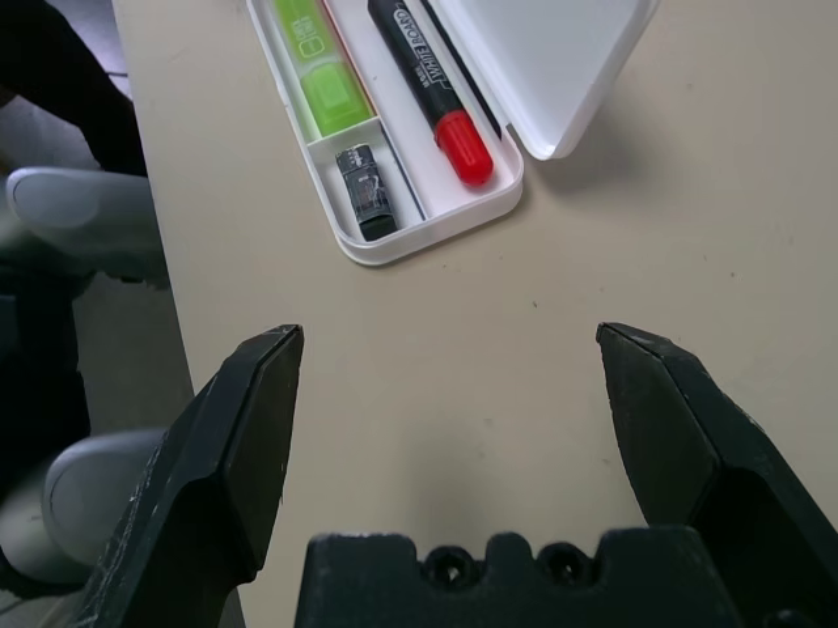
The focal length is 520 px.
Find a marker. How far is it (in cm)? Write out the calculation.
Position in the image: (455, 134)
Edge pixels: (416, 97), (448, 80)
Apparent size = √((448 − 416)² + (97 − 80)²) = 36 px
Real size ≈ 1.7 cm
Depth = focal length × real size ÷ apparent size = 520 × 1.7 ÷ 36 = 24.6 cm
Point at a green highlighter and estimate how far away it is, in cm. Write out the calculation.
Position in the image: (330, 84)
Edge pixels: (296, 70), (341, 51)
Apparent size = √((341 − 296)² + (70 − 51)²) = 49 px
Real size ≈ 2.4 cm
Depth = focal length × real size ÷ apparent size = 520 × 2.4 ÷ 49 = 25.5 cm
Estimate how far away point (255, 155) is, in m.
0.251
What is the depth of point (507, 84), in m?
0.224
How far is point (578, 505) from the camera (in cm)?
17.9
